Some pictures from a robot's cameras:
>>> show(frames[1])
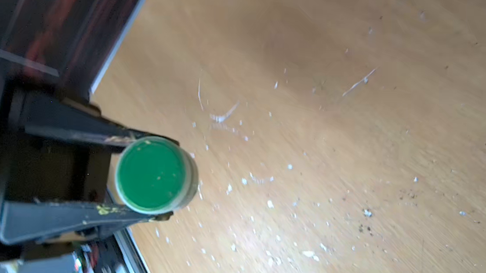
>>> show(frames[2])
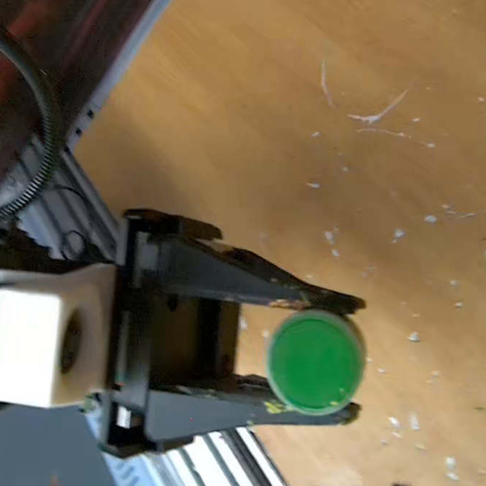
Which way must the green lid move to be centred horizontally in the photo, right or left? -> left
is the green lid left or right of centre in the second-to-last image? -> left
